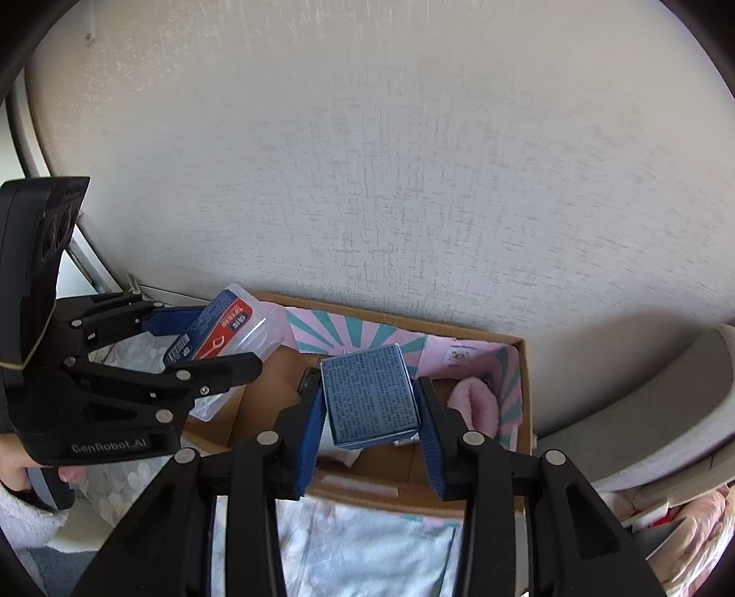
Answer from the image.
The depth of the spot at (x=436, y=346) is 27.6 centimetres.
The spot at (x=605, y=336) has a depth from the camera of 23.4 centimetres.
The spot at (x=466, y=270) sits 22.8 centimetres from the camera.
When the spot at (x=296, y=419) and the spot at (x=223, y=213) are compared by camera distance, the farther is the spot at (x=223, y=213).
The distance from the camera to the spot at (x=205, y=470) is 6.2 centimetres.
